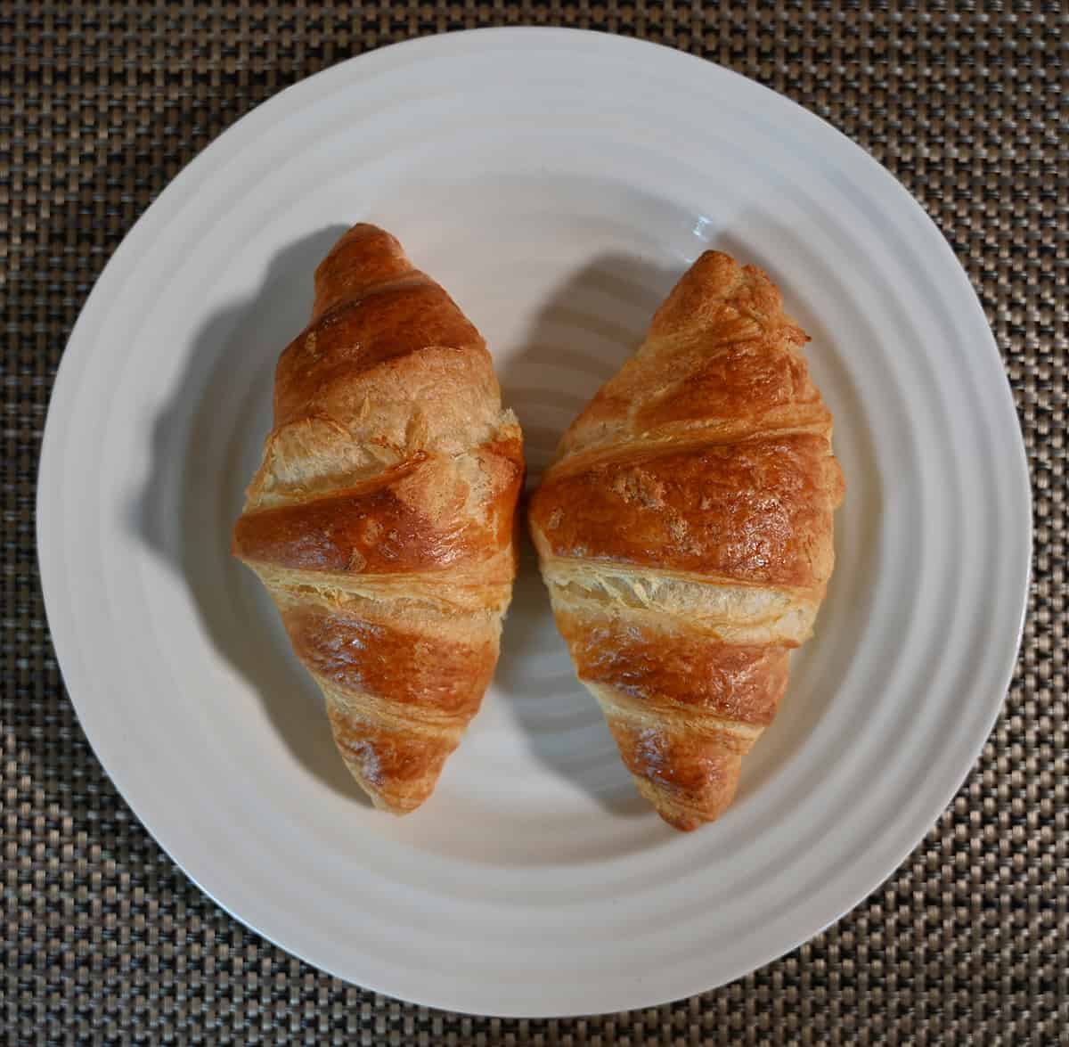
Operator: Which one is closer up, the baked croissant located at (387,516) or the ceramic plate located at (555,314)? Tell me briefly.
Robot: The baked croissant is the nearer one.
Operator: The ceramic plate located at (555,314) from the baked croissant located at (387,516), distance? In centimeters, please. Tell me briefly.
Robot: Somewhere around 7.5 centimeters.
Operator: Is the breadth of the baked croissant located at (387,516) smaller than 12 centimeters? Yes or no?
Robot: yes
